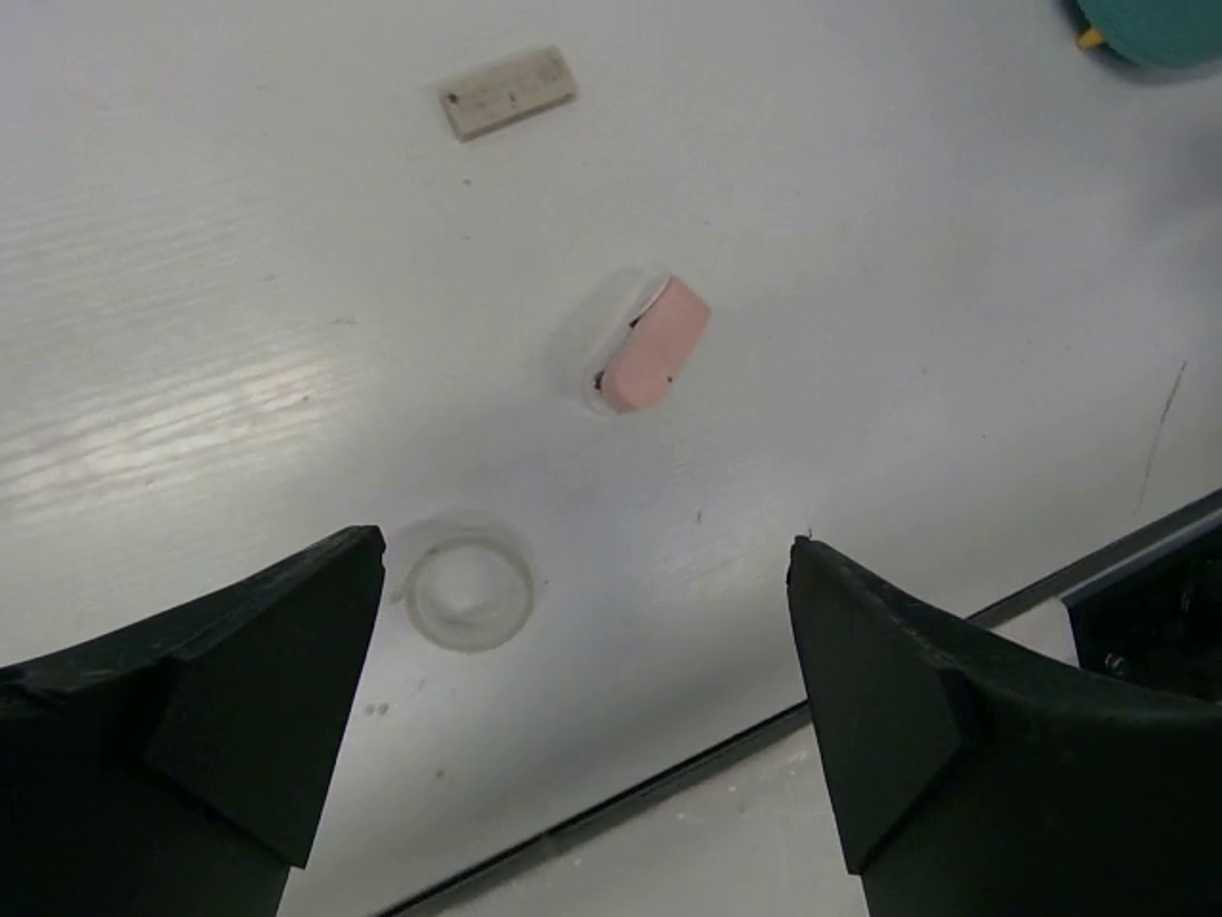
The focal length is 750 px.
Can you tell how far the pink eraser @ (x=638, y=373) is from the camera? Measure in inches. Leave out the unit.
11.7
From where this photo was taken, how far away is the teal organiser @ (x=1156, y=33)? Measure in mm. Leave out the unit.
376
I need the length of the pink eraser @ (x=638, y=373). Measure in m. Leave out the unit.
0.060
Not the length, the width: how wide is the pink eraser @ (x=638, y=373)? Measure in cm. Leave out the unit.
2.6
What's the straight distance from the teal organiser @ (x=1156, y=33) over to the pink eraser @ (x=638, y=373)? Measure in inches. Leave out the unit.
13.0
